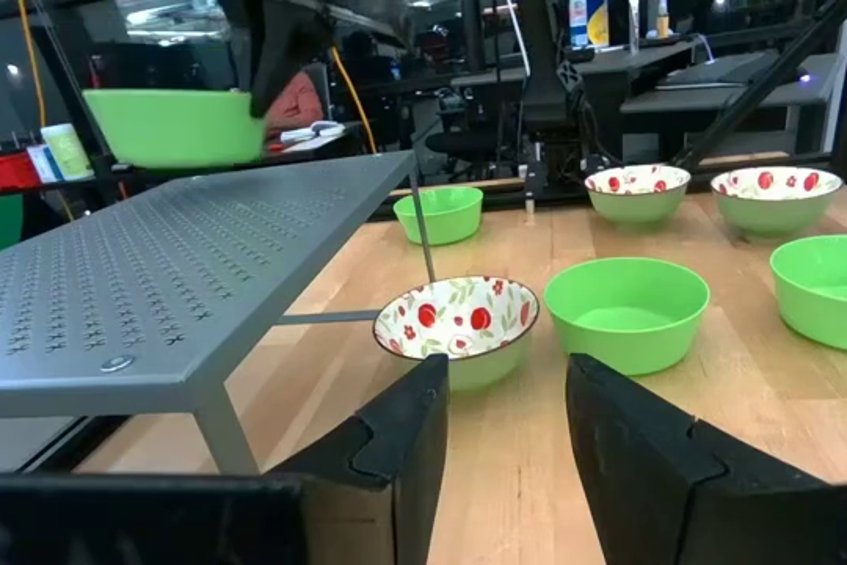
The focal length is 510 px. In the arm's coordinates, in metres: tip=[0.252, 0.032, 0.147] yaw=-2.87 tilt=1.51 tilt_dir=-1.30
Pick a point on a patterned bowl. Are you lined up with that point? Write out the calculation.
Patterned bowl: at (465, 316)
Going straight down, the gripper lands: below the picture
Offset right in the picture ≈ -0.027 m
Offset up in the picture ≈ 0.289 m
Picture right, in the arm's axes = (cos(yaw), sin(yaw)) = (cos(-2.87), sin(-2.87)) = (-0.963, -0.268)
Picture up, in the arm's axes = (-sin(yaw), cos(yaw)) = (0.268, -0.963)
Move = offset right × picture right + offset up × picture up = -0.027 × (-0.963, -0.268) + 0.289 × (0.268, -0.963) = (0.103, -0.271) m
Target = tip + move = (0.252, 0.032) + (0.103, -0.271) = (0.355, -0.239) m
Length of the move = √(0.103² + (-0.271)²) = 0.290 m
Lined up (within 0.02 m)? 0.290 ≥ 0.02, so no
